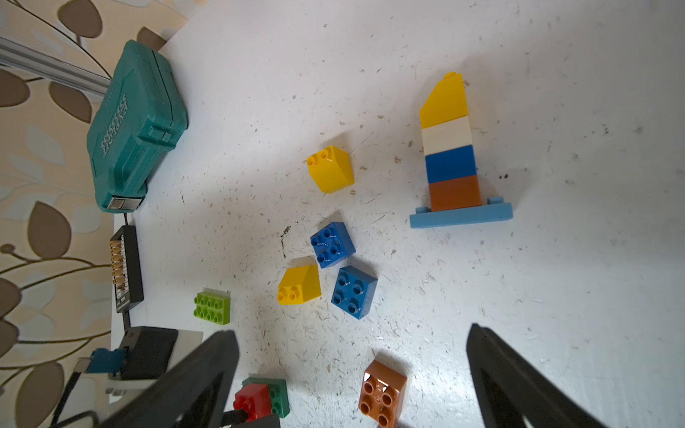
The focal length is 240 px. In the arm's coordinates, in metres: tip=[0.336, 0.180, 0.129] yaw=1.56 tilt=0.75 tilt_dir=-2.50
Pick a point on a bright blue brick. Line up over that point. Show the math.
Bright blue brick: pixel (355, 284)
Spot straight below the gripper: (421, 289)
Offset right in the image ≈ -0.051 m
Offset up in the image ≈ 0.002 m
Image right, in the arm's axes = (cos(yaw), sin(yaw)) = (cos(1.56), sin(1.56)) = (0.011, 1.000)
Image up, in the arm's axes = (-sin(yaw), cos(yaw)) = (-1.000, 0.011)
Move = offset right · image right + offset up · image up = -0.051 · (0.011, 1.000) + 0.002 · (-1.000, 0.011) = (-0.003, -0.051) m
Goal = tip + move = (0.336, 0.180) + (-0.003, -0.051) = (0.333, 0.129) m
Distance to move = √((-0.003)² + (-0.051)²) = 0.051 m
Lined up before the move (within 0.02 m)? 0.051 ≥ 0.02, so no
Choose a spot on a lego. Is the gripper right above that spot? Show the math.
Lego: pixel (329, 165)
Spot straight below the gripper: (421, 289)
Offset right in the image ≈ -0.074 m
Offset up in the image ≈ 0.102 m
Image right, in the arm's axes = (cos(yaw), sin(yaw)) = (cos(1.56), sin(1.56)) = (0.011, 1.000)
Image up, in the arm's axes = (-sin(yaw), cos(yaw)) = (-1.000, 0.011)
Move = offset right · image right + offset up · image up = -0.074 · (0.011, 1.000) + 0.102 · (-1.000, 0.011) = (-0.103, -0.073) m
Goal = tip + move = (0.336, 0.180) + (-0.103, -0.073) = (0.233, 0.107) m
Distance to move = √((-0.103)² + (-0.073)²) = 0.126 m
Lined up (within 0.02 m)? 0.126 ≥ 0.02, so no
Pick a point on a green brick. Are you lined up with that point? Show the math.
Green brick: pixel (277, 384)
Spot straight below the gripper: (421, 289)
Offset right in the image ≈ -0.156 m
Offset up in the image ≈ -0.108 m
Image right, in the arm's axes = (cos(yaw), sin(yaw)) = (cos(1.56), sin(1.56)) = (0.011, 1.000)
Image up, in the arm's axes = (-sin(yaw), cos(yaw)) = (-1.000, 0.011)
Move = offset right · image right + offset up · image up = -0.156 · (0.011, 1.000) + (-0.108) · (-1.000, 0.011) = (0.106, -0.157) m
Goal = tip + move = (0.336, 0.180) + (0.106, -0.157) = (0.442, 0.023) m
Distance to move = √(0.106² + (-0.157)²) = 0.189 m
Lined up (within 0.02 m)? 0.189 ≥ 0.02, so no
